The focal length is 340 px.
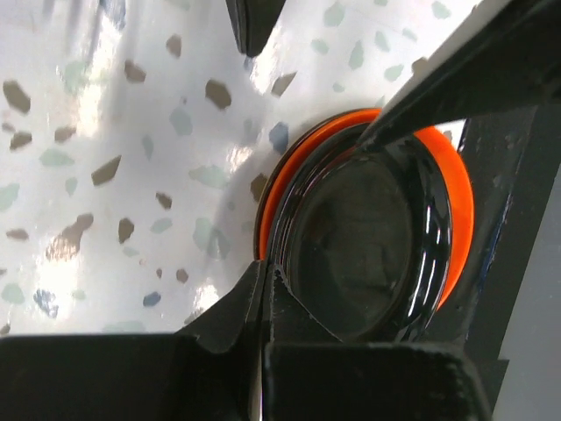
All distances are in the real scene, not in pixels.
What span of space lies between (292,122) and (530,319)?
29.4cm

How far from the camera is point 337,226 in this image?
0.588 ft

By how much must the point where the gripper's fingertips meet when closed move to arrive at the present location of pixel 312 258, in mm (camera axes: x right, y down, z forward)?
(22, -1, 29)

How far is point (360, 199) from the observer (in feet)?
0.590

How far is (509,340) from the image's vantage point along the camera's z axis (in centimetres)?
30.8

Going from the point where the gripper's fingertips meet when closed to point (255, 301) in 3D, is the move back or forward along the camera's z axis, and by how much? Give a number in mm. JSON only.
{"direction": "back", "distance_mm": 50}

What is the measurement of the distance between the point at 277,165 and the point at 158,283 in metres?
0.095

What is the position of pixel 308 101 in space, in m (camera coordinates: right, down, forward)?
(0.013, -0.066, 0.203)

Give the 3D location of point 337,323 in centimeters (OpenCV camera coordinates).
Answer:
(2.7, 5.8, 17.9)

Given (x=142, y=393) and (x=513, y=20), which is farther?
(x=513, y=20)

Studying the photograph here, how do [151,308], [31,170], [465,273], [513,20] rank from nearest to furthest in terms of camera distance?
[513,20], [31,170], [151,308], [465,273]

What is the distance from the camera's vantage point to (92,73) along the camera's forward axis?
160 millimetres

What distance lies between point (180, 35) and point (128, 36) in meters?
0.024

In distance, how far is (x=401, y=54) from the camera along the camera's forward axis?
0.722 feet

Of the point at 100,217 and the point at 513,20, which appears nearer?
the point at 513,20

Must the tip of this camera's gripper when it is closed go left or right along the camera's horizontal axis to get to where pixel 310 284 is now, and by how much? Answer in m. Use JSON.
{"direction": "right", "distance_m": 0.021}

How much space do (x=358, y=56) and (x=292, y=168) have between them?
90 mm

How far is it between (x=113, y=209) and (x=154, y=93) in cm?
6.3

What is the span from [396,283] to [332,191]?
64 mm

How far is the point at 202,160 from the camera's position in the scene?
0.611ft

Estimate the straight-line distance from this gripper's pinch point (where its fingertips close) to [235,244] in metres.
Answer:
0.058

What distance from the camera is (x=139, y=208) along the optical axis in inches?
7.05

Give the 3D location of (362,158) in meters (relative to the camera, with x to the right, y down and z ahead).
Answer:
(0.039, -0.028, 0.175)

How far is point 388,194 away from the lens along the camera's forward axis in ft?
0.600

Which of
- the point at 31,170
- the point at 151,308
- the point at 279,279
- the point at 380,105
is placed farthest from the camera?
the point at 380,105

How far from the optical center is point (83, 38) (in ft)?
0.514

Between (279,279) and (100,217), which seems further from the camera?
(100,217)
